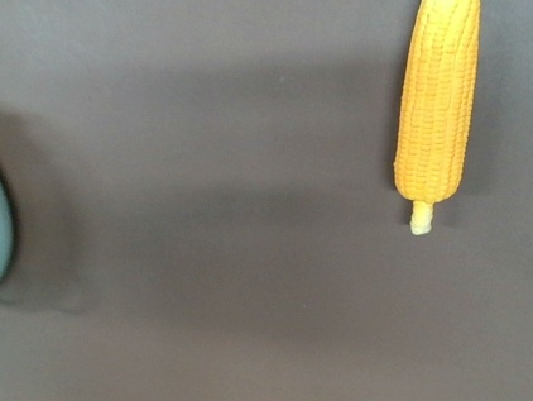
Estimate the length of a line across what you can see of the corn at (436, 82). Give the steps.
True span ≈ 4.8 cm
Edge pixels: (404, 78), (475, 87)
Span in pixels = √((475 − 404)² + (87 − 78)²) = 72 px
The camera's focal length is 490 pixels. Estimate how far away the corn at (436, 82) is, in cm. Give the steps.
Distance from the camera = focal length × true span / span in pixels = 490 × 4.8 / 72 = 32.7 cm
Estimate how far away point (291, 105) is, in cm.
41.2
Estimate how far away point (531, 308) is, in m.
0.406
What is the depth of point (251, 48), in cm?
40.6
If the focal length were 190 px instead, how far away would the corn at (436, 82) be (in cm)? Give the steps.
Distance from the camera = focal length × true span / span in pixels = 190 × 4.8 / 72 = 12.7 cm
